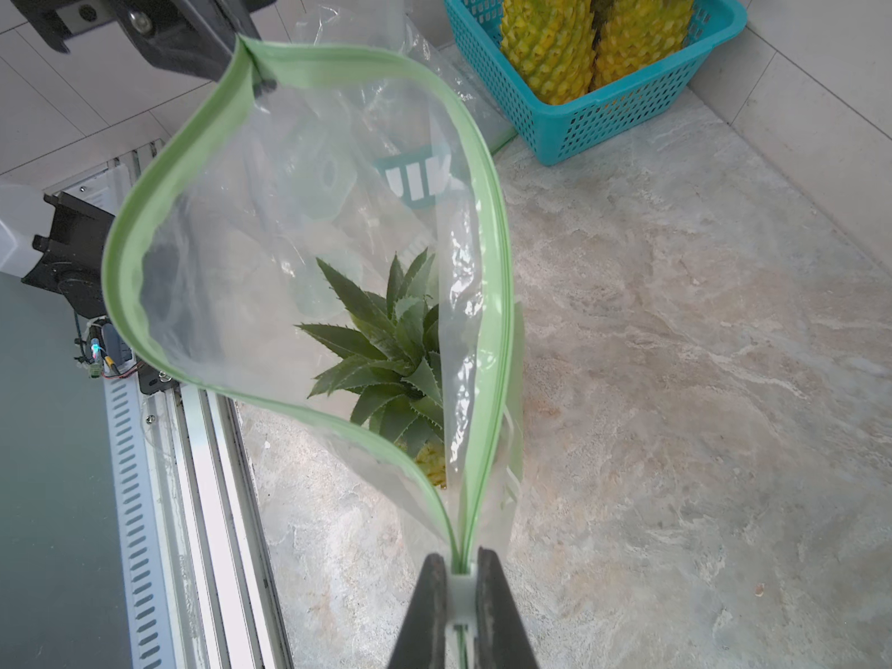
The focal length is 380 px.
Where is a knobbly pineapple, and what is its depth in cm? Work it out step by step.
Pixel: (546, 29)
Endpoints: (503, 52), (593, 52)
Span in the image = 593 - 503 = 90 px
Physical span ≈ 10.5 cm
Distance = focal length · physical span / span in the image = 380 · 10.5 / 90 = 44.3 cm
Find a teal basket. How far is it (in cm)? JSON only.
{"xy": [561, 131], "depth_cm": 44.0}
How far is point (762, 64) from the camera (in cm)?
43.1
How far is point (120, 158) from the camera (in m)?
0.611
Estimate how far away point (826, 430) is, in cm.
36.7
